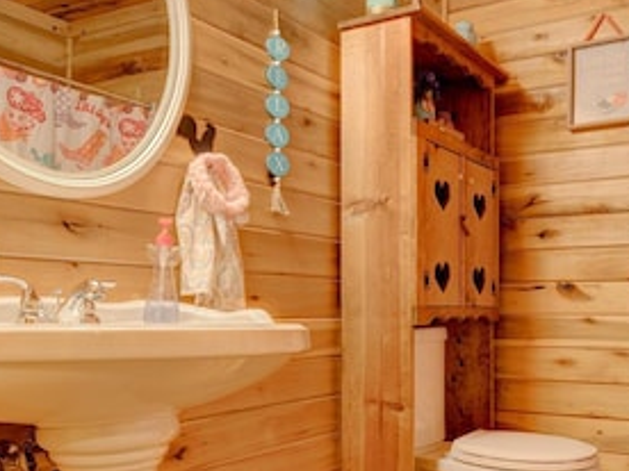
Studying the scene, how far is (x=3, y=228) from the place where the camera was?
1349 mm

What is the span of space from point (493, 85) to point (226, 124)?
113cm

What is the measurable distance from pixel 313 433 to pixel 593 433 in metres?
0.98

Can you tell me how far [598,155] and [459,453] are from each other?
1.13 metres

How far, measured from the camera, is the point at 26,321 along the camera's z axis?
1253mm

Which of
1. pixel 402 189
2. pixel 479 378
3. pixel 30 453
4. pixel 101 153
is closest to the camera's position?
pixel 30 453

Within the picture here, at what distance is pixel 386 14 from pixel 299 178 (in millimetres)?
541

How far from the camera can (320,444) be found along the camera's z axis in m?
2.02

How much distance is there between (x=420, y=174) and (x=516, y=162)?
649 mm

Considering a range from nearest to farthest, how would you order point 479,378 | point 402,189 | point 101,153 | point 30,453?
point 30,453
point 101,153
point 402,189
point 479,378

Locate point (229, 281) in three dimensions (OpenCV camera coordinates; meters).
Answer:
(-0.19, 0.11, 1.69)

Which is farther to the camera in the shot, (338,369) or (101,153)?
(338,369)

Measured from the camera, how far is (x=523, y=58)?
8.37 ft

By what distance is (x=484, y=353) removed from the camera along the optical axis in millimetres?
2461

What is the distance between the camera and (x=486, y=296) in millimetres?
2336

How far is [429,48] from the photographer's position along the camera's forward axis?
87.2 inches

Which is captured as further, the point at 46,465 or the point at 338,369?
the point at 338,369

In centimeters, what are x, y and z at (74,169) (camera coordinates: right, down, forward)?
(-45, -12, 148)

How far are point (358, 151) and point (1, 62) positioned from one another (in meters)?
0.99

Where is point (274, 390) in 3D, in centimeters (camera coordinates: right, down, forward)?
(-10, 41, 189)

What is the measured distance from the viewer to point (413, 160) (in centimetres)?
203

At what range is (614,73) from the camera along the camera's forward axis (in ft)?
7.60

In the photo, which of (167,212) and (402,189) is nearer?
(167,212)
